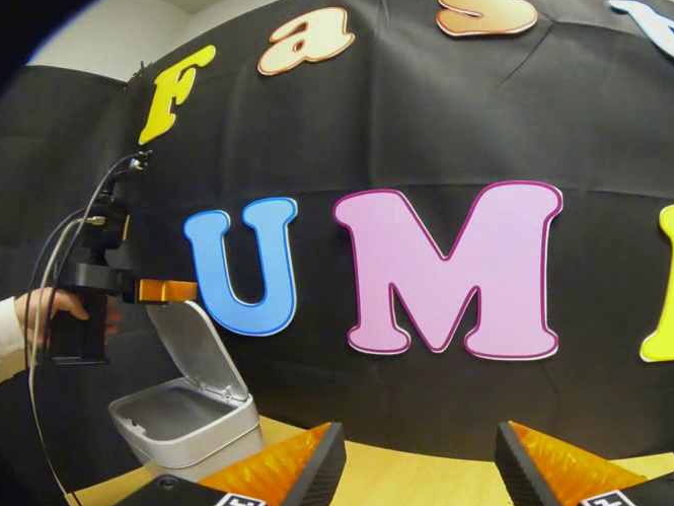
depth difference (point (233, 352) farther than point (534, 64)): 36.2 centimetres
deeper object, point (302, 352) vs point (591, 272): point (302, 352)
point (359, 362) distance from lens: 57.2 centimetres
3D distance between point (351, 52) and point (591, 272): 60.8 centimetres
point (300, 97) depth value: 57.4 centimetres
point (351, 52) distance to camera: 52.2 centimetres
